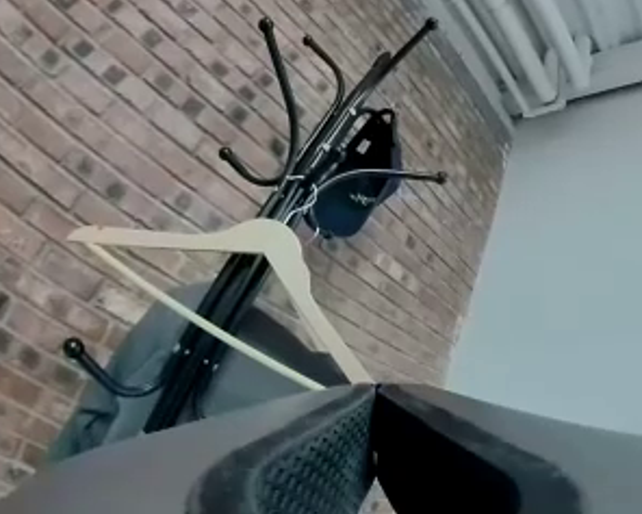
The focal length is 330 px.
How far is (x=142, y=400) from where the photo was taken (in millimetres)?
441

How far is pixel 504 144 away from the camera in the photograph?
142.4 cm

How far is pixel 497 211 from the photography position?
1.336 metres

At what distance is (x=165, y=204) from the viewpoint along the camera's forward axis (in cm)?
64.5

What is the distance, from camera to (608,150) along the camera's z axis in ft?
3.419

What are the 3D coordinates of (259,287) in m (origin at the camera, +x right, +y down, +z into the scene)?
(-0.083, 0.041, 0.444)

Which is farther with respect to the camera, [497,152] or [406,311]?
[497,152]

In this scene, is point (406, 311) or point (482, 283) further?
point (482, 283)

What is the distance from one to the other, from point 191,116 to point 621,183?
4.932ft

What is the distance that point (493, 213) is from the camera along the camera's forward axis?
4.380 feet

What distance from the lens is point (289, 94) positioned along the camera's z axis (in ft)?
1.481

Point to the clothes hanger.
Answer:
(259, 239)

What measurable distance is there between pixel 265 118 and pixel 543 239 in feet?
3.684

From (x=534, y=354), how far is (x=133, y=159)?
1268 millimetres

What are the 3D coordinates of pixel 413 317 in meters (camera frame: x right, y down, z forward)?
(0.297, 0.203, 1.035)

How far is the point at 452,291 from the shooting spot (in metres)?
1.154

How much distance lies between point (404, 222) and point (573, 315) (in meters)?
0.680

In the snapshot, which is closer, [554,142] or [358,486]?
[358,486]
